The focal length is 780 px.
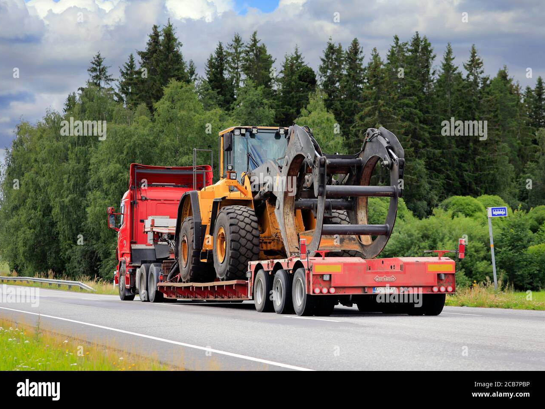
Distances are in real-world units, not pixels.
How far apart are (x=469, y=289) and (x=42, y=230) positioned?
165 ft

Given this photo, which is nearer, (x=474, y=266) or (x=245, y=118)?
(x=474, y=266)

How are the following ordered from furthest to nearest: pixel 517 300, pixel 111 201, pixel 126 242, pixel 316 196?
pixel 111 201 → pixel 126 242 → pixel 517 300 → pixel 316 196

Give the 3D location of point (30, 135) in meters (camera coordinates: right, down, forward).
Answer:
(-22.10, -6.28, 71.27)

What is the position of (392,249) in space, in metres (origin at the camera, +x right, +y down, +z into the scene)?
(6.38, 2.40, 41.37)

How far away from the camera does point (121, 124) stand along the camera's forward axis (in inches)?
2382

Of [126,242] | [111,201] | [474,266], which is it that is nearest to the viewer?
[126,242]

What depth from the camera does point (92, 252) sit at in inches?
2505

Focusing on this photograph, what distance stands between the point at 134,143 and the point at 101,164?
125 inches

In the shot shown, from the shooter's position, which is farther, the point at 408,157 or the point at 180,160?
the point at 408,157

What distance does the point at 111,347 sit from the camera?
10072mm

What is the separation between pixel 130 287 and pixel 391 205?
1311 centimetres

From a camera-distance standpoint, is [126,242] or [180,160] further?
[180,160]

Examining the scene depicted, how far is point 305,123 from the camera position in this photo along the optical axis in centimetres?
6078

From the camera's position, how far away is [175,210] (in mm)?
25643

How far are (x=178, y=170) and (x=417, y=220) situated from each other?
2496 centimetres

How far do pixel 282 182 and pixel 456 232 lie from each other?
97.7ft

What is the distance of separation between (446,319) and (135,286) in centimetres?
1408

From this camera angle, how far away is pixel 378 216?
49619 millimetres

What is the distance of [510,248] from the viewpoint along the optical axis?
4368 centimetres

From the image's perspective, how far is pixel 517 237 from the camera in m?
43.8

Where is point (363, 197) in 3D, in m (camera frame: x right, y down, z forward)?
(2.01, -0.15, 17.11)

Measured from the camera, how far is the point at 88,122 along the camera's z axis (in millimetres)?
62794
